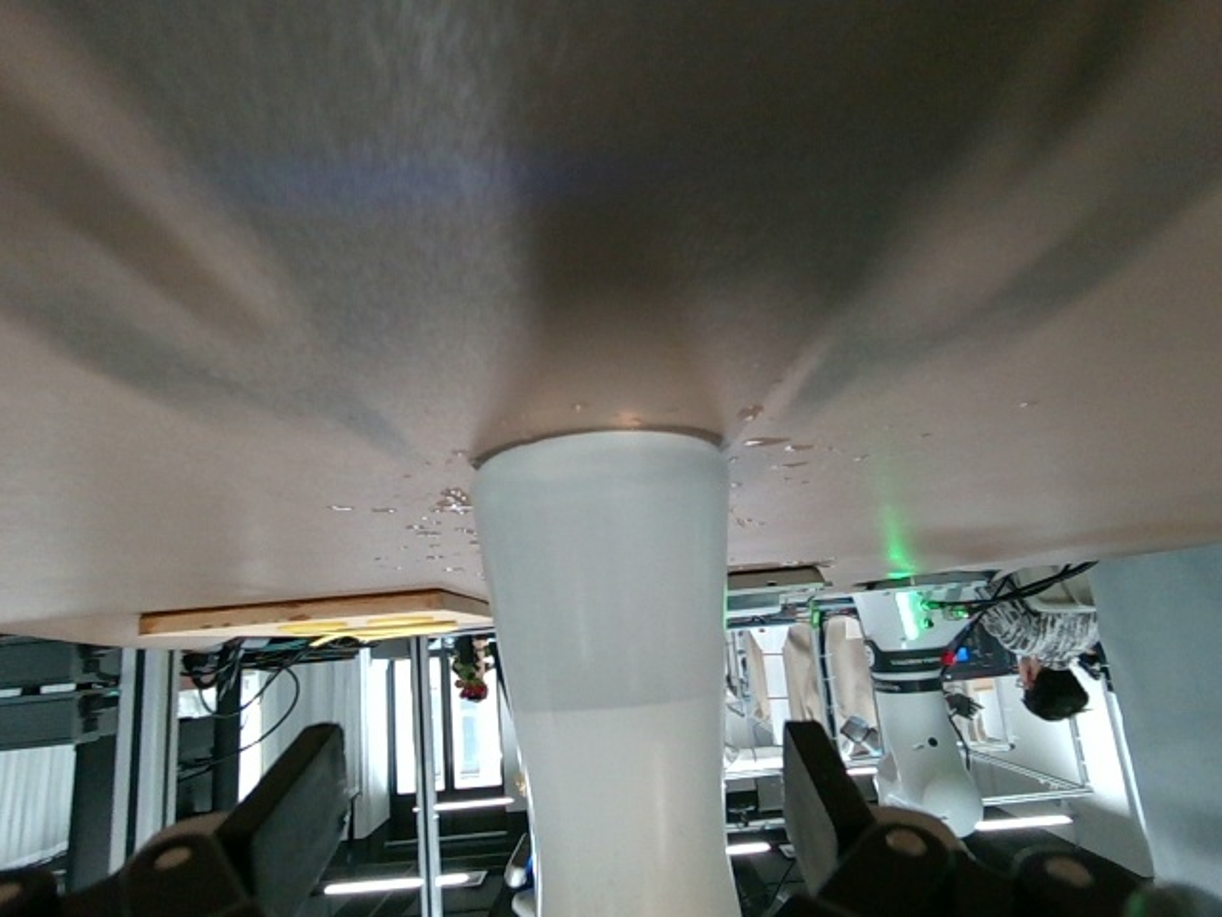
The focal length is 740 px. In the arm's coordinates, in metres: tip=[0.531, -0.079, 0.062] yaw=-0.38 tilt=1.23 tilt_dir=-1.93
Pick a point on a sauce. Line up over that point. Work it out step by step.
Sauce: pixel (608, 631)
Spot straight below the gripper: (555, 535)
Offset right in the image ≈ 0.011 m
Offset up in the image ≈ -0.004 m
Image right, in the arm's axes = (cos(yaw), sin(yaw)) = (cos(-0.38), sin(-0.38)) = (0.929, -0.371)
Image up, in the arm's axes = (-sin(yaw), cos(yaw)) = (0.371, 0.929)
Move = offset right * image right + offset up * image up = 0.011 * (0.929, -0.371) + (-0.004) * (0.371, 0.929) = (0.009, -0.008) m
Target = tip + move = (0.531, -0.079) + (0.009, -0.008) = (0.540, -0.087) m
Length of the move = sqrt(0.009^2 + (-0.008)^2) = 0.012 m
Lined up before the move (within 0.02 m)? 0.012 < 0.02, so yes
